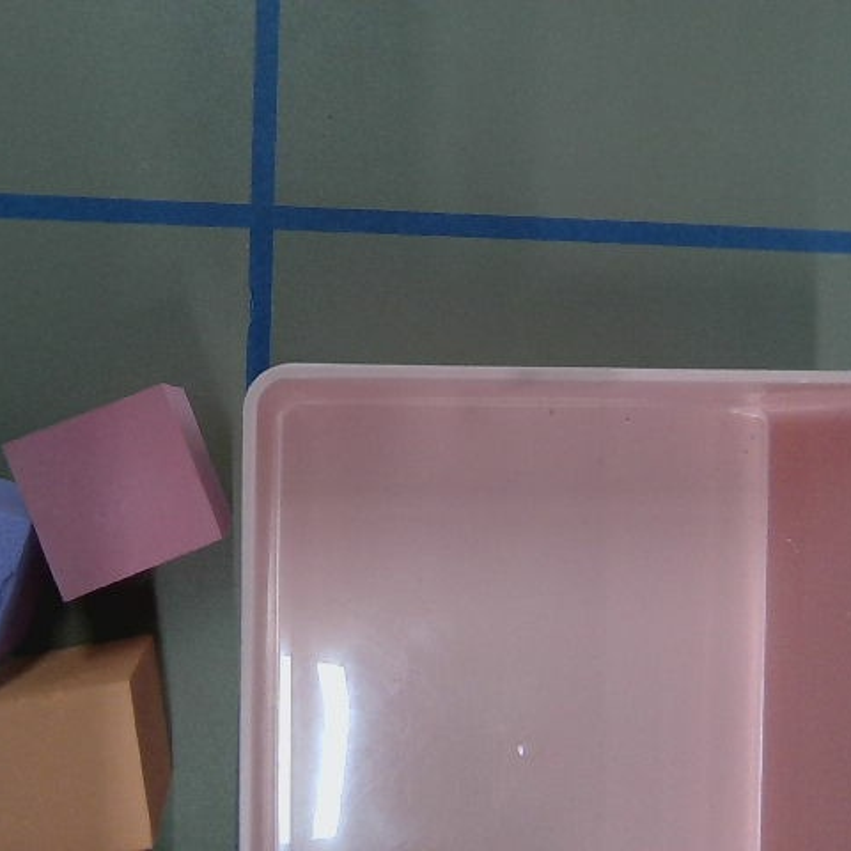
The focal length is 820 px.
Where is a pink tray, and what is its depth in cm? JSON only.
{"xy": [593, 610], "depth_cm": 36.5}
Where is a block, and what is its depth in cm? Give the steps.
Pixel: (121, 488)
Opposite edges: (90, 412), (150, 565)
Apparent size = √((150 − 90)² + (565 − 412)²) = 164 px
Real size ≈ 5.9 cm
Depth = focal length × real size / apparent size = 820 × 5.9 / 164 = 29.5 cm
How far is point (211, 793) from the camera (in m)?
0.353
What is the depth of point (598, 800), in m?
0.367
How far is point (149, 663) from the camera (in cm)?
33.4
